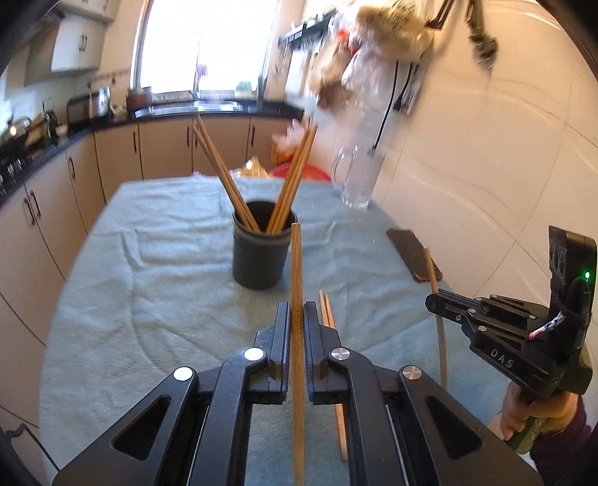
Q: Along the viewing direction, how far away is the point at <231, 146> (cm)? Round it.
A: ~135 cm
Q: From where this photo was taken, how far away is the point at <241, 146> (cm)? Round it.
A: ~137 cm
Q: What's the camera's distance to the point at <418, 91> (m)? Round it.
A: ~0.51 m
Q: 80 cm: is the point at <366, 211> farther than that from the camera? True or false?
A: False
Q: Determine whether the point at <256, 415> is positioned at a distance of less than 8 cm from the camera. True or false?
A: False
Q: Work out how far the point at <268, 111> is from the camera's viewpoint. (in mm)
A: ~1338 mm
